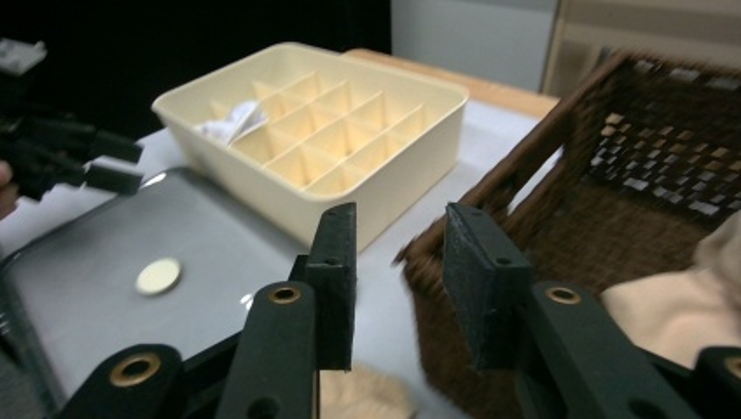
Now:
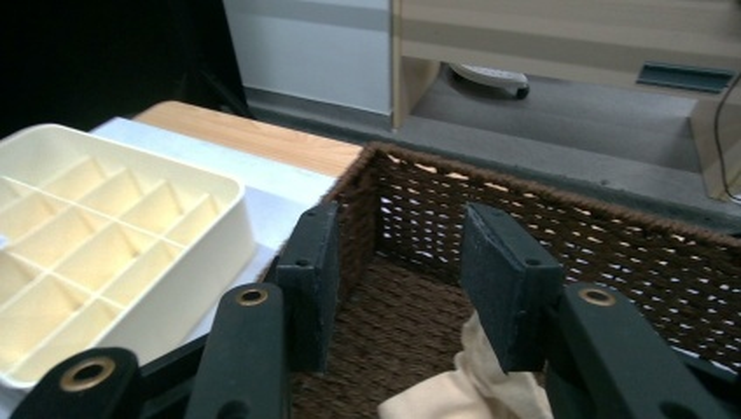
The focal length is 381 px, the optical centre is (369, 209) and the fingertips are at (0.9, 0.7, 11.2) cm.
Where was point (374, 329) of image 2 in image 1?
[584, 238]
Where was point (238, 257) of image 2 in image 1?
[445, 163]
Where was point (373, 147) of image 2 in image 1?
[623, 53]
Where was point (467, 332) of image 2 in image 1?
[706, 247]
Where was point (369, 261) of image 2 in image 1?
[578, 179]
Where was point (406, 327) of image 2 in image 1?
[619, 241]
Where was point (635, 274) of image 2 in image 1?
out of view
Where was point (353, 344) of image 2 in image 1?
[563, 247]
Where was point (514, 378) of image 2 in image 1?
out of view
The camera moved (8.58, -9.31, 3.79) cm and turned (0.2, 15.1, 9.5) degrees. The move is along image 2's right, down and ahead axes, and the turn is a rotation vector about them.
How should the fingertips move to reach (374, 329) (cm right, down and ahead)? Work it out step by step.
In image 1: (584, 238)
Lens distortion: small
Corrected for the turn = (584, 238) rotated by (-0.2, -15.1, -9.5) degrees = (468, 212)
Shift in y = 212 − 329 = -117 px
Pixels from centre = 212 − 209 = 3 px
Depth = (focal length × move down − pixels from centre × move ahead) ÷ shift = (381 × (-9.31) − 3 × 3.79) ÷ (-117) = (-3547.11 − 11.37) ÷ (-117) = -3558.48 ÷ (-117) = 30.4 cm
Right of the camera = (x − centre x) × depth ÷ focal length = (374 − 369) × 30.4 ÷ 381 = 0.4 cm
Down from the camera = (y − centre y) × depth ÷ focal length = (329 − 209) × 30.4 ÷ 381 = 9.6 cm
From the fingertips = (right, down, depth) − fingertips = (0.4, 9.6, 30.4) − (0.9, 0.7, 11.2) = (-0.5, 8.9, 19.2) cm
If I closed now, would that point be between the fingertips? no
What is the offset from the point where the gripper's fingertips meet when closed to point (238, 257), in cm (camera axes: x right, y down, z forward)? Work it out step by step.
In image 1: (445, 163)
Lens distortion: small
Corrected for the turn = (445, 163) rotated by (-0.2, -15.1, -9.5) degrees = (336, 162)
Shift in x = 336 − 238 = 98 px
Pixels from centre = 336 − 369 = -33 px
Depth = (focal length × move right − pixels from centre × move ahead) ÷ shift = (381 × 8.58 − (-33) × 3.79) ÷ 98 = (3268.98 − (-125.07)) ÷ 98 = 3394.05 ÷ 98 = 34.6 cm
Right of the camera = (x − centre x) × depth ÷ focal length = (238 − 369) × 34.6 ÷ 381 = -11.9 cm
Down from the camera = (y − centre y) × depth ÷ focal length = (257 − 209) × 34.6 ÷ 381 = 4.4 cm
From the fingertips = (right, down, depth) − fingertips = (-11.9, 4.4, 34.6) − (0.9, 0.7, 11.2) = (-12.8, 3.7, 23.4) cm
If I closed now, would that point be between the fingertips? no
